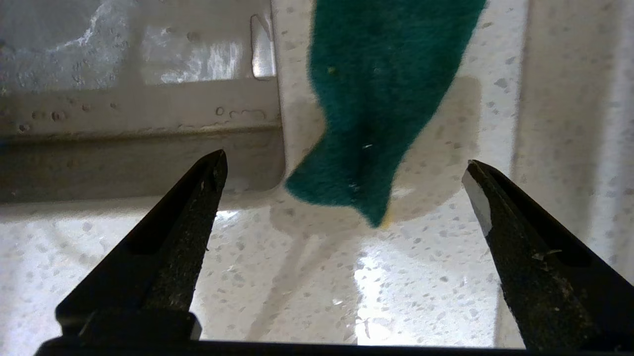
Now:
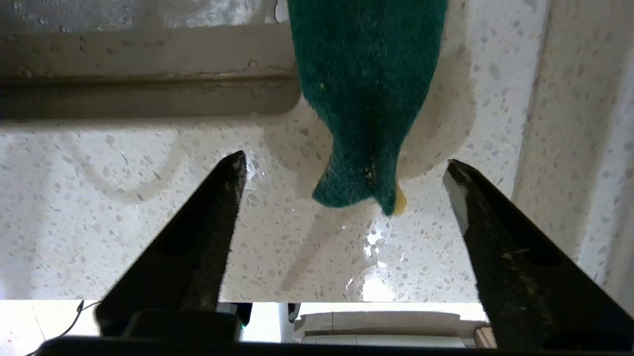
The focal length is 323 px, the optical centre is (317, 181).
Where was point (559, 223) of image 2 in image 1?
hidden
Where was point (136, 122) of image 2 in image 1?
[115, 207]
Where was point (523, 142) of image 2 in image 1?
hidden
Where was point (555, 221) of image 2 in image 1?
hidden
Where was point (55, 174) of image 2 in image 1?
[26, 264]
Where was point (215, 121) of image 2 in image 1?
hidden
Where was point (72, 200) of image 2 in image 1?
[45, 289]
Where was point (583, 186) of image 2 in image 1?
hidden
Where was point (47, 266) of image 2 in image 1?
out of view
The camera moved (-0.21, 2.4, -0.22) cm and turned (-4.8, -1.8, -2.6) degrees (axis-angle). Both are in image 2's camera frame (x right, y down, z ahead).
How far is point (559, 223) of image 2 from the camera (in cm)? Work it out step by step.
Same point in image 1: hidden, so can't triangulate
Depth by eye ≈ 12.6 cm
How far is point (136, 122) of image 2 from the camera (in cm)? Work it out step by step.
Same point in image 1: (115, 207)
Lens distortion: small
With the camera's turn undone = (115, 207) rotated by (4.8, 1.8, 2.6) degrees = (129, 171)
Parallax in y = 171 - 122 = 49 px
Pixels from centre = 171 - 181 = -10 px
Depth = (focal length × move down - pixels from centre × move ahead) / parallax = (323 × 2.4 - (-10) × (-0.22)) / 49 = (775.2 - 2.2) / 49 = 773 / 49 = 15.8 cm
